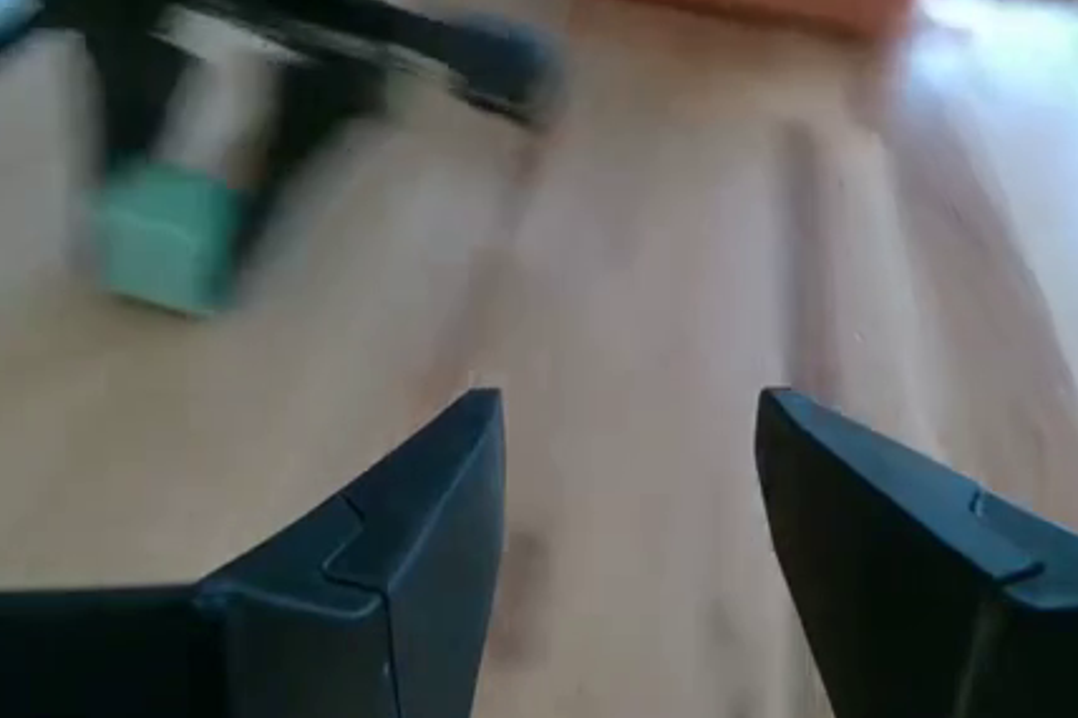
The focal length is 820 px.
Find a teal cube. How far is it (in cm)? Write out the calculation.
Pixel: (164, 207)
Endpoints: (153, 303), (173, 164)
Span in the image = √((173 − 153)² + (303 − 164)²) = 140 px
Real span ≈ 4.0 cm
Depth = focal length × real span / span in the image = 820 × 4.0 / 140 = 23.4 cm
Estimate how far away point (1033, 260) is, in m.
0.286
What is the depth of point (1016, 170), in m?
0.328
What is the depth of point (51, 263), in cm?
25.1
